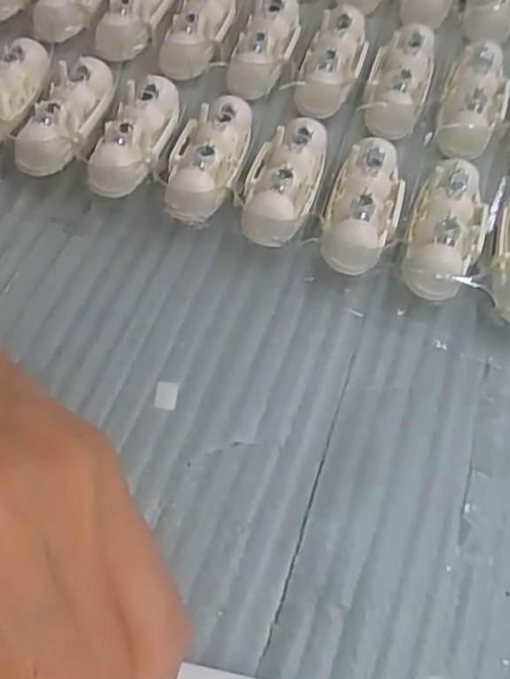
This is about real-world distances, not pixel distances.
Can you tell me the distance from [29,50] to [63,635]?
0.243 metres

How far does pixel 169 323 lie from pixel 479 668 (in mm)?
139

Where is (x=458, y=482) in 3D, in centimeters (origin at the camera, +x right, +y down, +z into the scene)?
(6.3, 4.4, 21.6)

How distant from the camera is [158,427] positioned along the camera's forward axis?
0.709ft

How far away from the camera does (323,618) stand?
194mm

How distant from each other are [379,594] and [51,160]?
0.606ft

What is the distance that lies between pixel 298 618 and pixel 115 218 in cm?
15.4

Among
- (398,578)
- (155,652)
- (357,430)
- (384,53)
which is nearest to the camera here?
(155,652)

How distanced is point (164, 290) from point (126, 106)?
0.268 feet

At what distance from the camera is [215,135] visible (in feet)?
0.838

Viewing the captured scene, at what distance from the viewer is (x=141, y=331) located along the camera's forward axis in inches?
9.08

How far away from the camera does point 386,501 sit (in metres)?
0.211

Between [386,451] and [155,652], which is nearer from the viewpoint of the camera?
[155,652]

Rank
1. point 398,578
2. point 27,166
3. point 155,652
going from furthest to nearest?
1. point 27,166
2. point 398,578
3. point 155,652

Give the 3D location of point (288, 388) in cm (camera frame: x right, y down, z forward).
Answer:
(1.1, 1.6, 22.7)

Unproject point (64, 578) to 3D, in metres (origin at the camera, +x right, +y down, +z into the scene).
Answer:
(-0.036, 0.044, 0.121)

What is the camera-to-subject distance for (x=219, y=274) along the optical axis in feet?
0.800

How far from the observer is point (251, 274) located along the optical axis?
0.245 m

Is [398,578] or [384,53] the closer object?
[398,578]

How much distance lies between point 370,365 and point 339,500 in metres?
0.050

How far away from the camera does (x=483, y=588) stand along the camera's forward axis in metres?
0.201

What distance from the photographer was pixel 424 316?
0.243m

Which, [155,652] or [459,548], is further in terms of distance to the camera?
[459,548]
